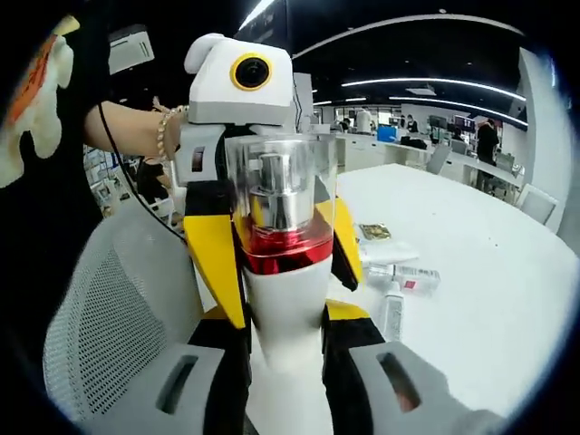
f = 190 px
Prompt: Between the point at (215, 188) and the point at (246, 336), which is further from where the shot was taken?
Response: The point at (215, 188)

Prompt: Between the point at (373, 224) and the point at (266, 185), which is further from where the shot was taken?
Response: The point at (373, 224)

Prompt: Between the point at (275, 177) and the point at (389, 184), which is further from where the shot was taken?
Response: The point at (389, 184)

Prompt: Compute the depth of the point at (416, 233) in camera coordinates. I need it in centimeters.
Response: 37.2 centimetres

